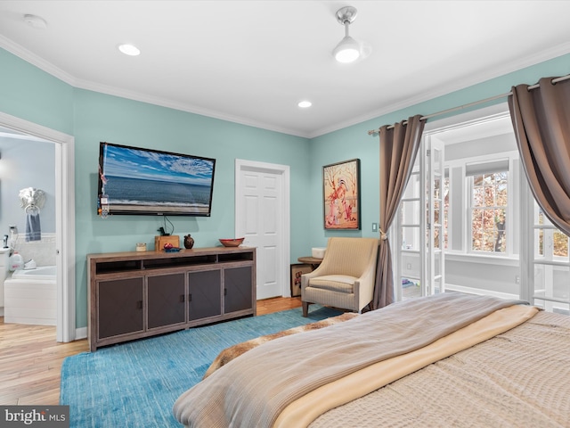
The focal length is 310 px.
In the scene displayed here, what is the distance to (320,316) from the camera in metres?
3.87

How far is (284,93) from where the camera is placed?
141 inches

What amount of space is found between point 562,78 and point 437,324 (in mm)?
2396

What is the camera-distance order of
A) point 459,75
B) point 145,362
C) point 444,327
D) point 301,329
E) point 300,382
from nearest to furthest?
point 300,382 < point 444,327 < point 301,329 < point 145,362 < point 459,75

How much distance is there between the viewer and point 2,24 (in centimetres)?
229

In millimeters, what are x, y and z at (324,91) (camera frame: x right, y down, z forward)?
(451, -1394, 3537)

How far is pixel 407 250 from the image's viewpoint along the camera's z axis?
12.7ft

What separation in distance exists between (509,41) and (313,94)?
1.86m

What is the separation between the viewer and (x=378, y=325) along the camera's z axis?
1.60m

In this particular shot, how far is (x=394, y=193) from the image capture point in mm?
3709

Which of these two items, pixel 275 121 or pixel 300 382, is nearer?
pixel 300 382

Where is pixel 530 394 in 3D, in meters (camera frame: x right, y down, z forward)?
(0.77, 0.57, 0.98)

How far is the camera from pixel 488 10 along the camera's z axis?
7.08 ft

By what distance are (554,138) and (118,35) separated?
3594 millimetres

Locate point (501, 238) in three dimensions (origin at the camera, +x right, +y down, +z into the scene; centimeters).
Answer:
(347, 39, 498)

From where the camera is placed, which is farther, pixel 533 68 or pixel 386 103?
pixel 386 103

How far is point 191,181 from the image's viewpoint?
380 centimetres

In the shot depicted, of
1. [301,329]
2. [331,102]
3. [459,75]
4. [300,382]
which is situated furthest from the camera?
[331,102]

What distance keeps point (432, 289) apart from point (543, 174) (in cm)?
166

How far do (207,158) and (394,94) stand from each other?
2.37 meters

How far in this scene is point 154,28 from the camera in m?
2.36

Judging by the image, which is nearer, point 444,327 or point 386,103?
point 444,327

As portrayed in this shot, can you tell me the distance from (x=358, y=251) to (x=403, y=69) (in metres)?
2.14
